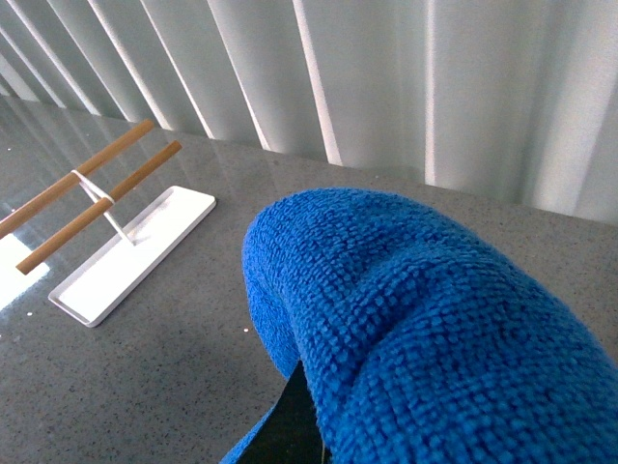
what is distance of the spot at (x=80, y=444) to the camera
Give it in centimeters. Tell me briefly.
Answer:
Measured from the camera, the spot at (x=80, y=444) is 37 centimeters away.
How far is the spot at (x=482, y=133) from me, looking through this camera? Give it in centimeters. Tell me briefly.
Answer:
The camera sees the spot at (x=482, y=133) at a depth of 46 centimeters.
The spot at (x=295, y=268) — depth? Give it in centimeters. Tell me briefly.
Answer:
The z-distance from the camera to the spot at (x=295, y=268) is 8 centimeters.
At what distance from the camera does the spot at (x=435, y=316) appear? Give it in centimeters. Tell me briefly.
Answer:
The spot at (x=435, y=316) appears at a camera distance of 6 centimeters.
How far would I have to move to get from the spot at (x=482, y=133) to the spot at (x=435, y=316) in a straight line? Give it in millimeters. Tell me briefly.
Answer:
The distance of the spot at (x=482, y=133) from the spot at (x=435, y=316) is about 457 millimeters.
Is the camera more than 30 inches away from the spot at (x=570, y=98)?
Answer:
no
